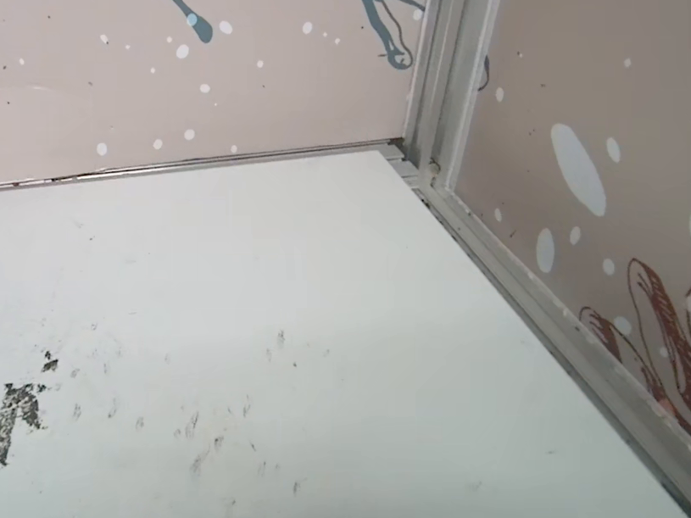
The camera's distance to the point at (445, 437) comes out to 30 centimeters.
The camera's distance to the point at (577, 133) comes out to 42 centimeters.
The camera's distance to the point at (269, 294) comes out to 35 centimeters.
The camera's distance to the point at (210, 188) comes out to 44 centimeters.
